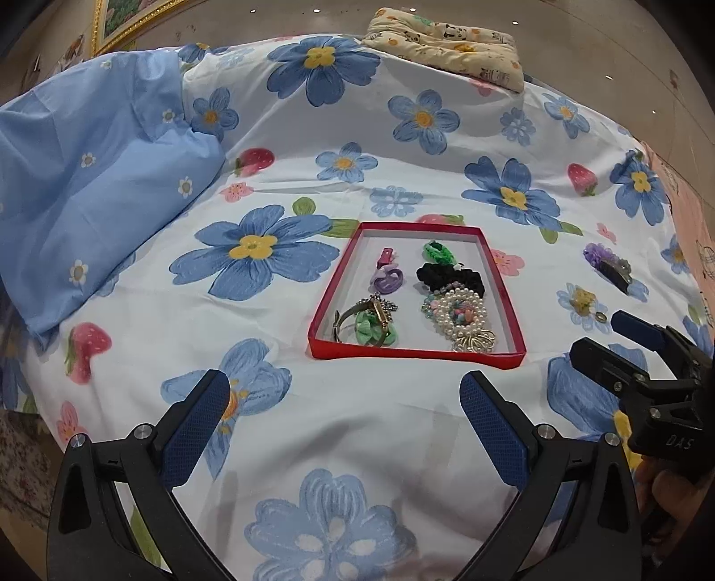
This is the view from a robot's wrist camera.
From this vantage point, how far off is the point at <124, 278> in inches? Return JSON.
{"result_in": 14}
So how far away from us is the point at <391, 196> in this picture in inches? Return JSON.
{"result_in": 22}
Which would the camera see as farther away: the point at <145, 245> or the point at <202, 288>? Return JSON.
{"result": "point at <145, 245>"}
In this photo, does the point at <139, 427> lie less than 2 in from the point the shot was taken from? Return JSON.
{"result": false}
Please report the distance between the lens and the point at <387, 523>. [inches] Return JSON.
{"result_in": 5}
